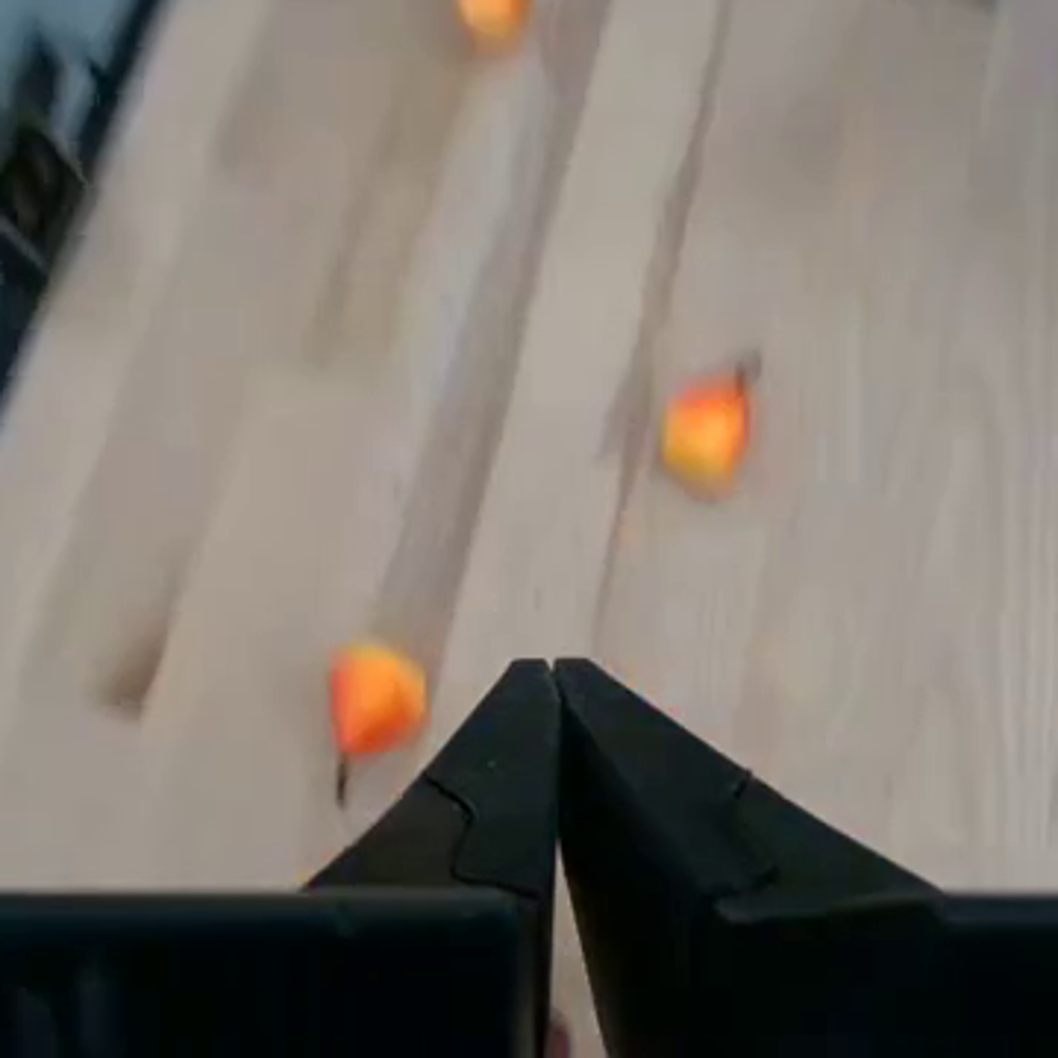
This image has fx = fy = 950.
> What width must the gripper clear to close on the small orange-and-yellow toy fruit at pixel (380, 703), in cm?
~2.8cm
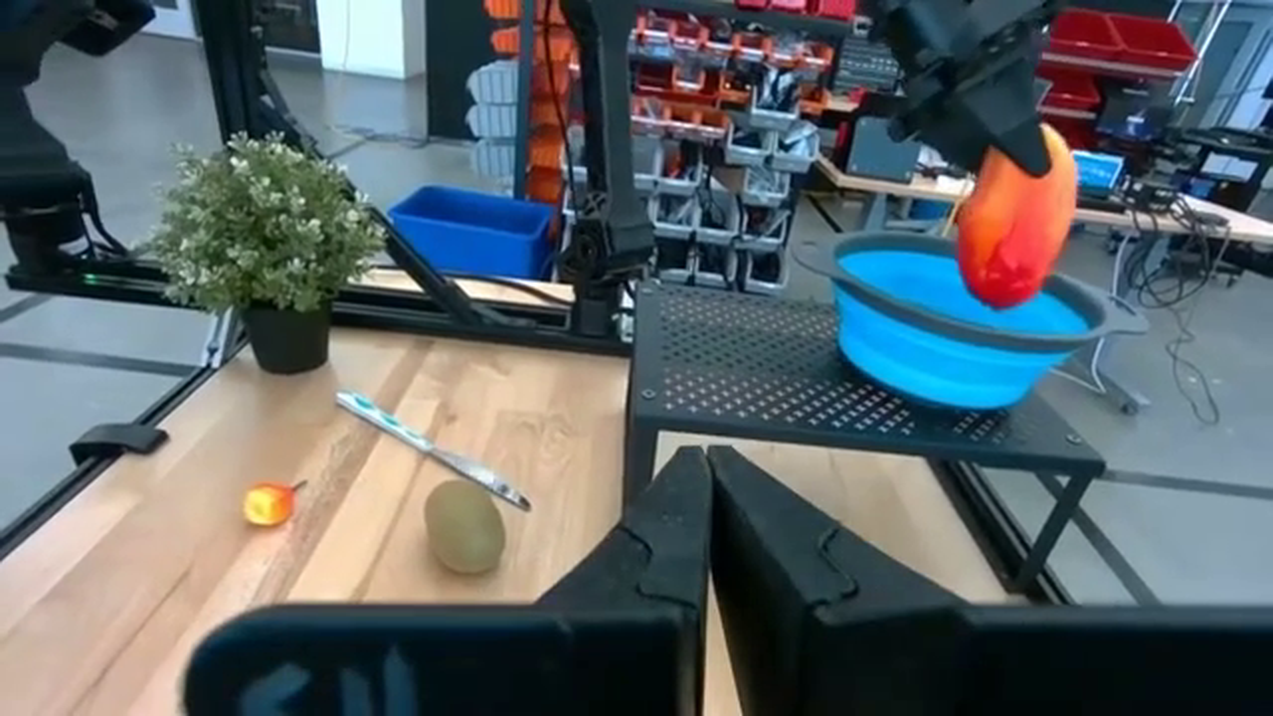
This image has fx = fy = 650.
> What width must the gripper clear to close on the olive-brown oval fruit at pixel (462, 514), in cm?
~5.1cm
